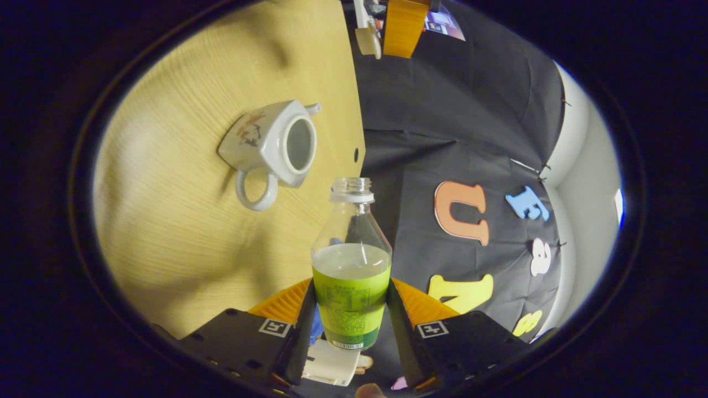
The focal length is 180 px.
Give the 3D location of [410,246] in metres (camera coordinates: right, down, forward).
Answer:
(0.180, 0.160, 0.545)

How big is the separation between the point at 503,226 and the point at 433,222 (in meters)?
0.382

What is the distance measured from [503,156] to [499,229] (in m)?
0.622

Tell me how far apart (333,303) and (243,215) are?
12.7 cm

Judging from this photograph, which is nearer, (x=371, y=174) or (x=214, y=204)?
(x=214, y=204)

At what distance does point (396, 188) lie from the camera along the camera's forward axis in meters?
0.667

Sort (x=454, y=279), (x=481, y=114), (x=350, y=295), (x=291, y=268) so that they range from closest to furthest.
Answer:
1. (x=350, y=295)
2. (x=291, y=268)
3. (x=454, y=279)
4. (x=481, y=114)

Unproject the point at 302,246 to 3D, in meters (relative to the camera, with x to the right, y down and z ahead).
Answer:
(-0.092, 0.084, 0.288)

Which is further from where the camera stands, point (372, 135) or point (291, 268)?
point (372, 135)

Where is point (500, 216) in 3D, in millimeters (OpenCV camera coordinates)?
(667, 66, 613)

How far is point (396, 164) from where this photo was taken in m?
0.751

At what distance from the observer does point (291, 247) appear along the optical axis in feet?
0.819

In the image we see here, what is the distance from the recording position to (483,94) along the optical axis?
23.00 inches

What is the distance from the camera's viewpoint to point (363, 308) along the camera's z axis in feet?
0.343

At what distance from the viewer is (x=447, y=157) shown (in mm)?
766

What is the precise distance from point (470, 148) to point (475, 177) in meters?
0.250

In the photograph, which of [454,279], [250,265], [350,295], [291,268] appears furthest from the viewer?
[454,279]

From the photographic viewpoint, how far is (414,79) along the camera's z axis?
0.618m

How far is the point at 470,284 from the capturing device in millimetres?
461

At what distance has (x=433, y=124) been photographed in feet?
2.493

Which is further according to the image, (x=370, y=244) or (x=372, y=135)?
(x=372, y=135)

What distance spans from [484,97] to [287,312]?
1143 millimetres

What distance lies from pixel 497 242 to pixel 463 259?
0.211 meters
